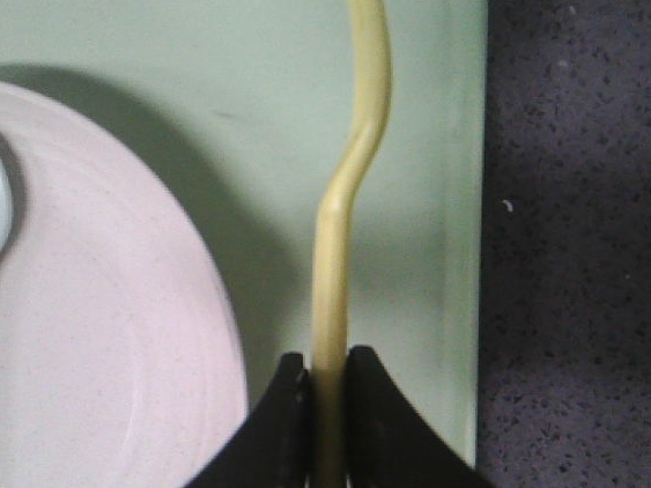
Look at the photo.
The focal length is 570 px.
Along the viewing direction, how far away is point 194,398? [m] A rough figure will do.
It's roughly 0.19 m from the lens.
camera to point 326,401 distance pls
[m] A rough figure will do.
About 0.10 m from the camera.
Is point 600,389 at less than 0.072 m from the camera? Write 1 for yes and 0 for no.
0
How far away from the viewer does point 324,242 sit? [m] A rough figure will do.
Maybe 0.11 m.
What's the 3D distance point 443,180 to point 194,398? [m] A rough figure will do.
Around 0.11 m, point to point.
